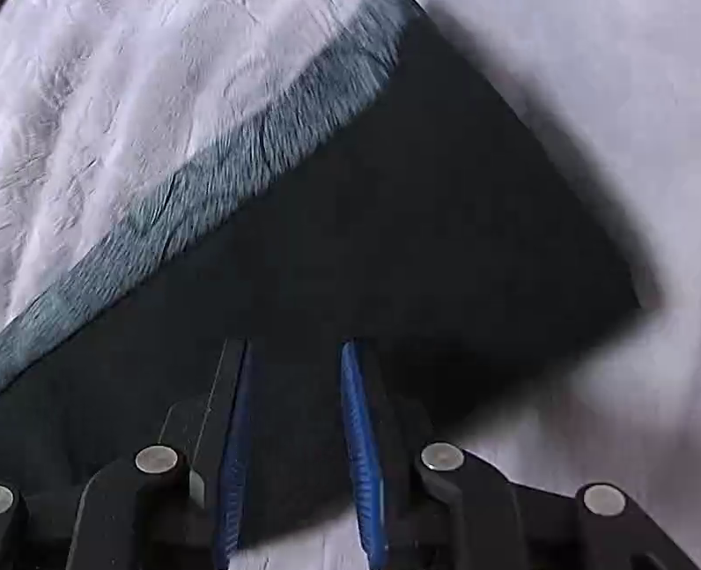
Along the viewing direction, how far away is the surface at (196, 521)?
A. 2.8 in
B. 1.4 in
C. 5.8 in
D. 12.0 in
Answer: A
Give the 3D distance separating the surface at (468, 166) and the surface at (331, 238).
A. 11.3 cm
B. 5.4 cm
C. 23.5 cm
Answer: B
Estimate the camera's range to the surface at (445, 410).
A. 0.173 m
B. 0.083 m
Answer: A
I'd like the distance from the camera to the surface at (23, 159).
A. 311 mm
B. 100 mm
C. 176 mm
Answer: A
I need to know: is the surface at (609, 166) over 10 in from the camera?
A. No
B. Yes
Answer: A
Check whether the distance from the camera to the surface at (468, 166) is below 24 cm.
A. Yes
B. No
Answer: A
